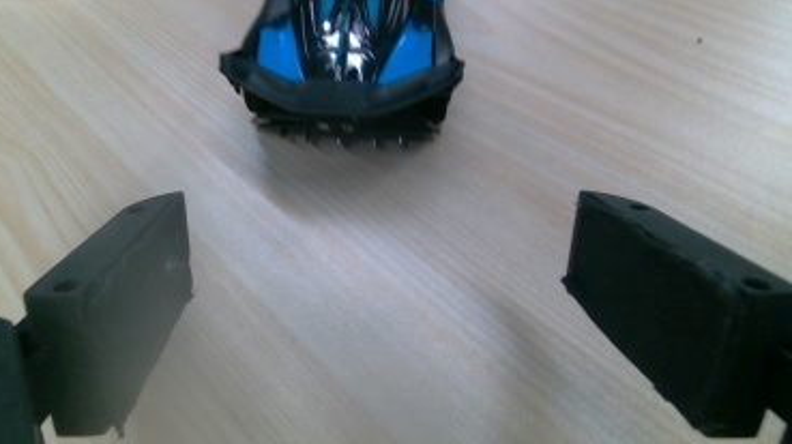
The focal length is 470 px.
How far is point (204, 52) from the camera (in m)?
0.186
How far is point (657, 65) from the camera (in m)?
0.163
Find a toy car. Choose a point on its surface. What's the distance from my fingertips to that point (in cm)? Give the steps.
Where the fingertips would meet: pixel (373, 213), depth ≈ 11.2 cm
Toy car: pixel (344, 67), depth ≈ 13.5 cm
Ahead = object depth − fingertip depth = 13.5 − 11.2 = 2.3 cm
Right of the fingertips ≈ -0.6 cm
Down from the fingertips ≈ -4.1 cm
Total distance = √(ahead² + right² + down²) = √(2.3² + (-0.6)² + (-4.1)²) = 4.7 cm
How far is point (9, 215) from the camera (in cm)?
15.0
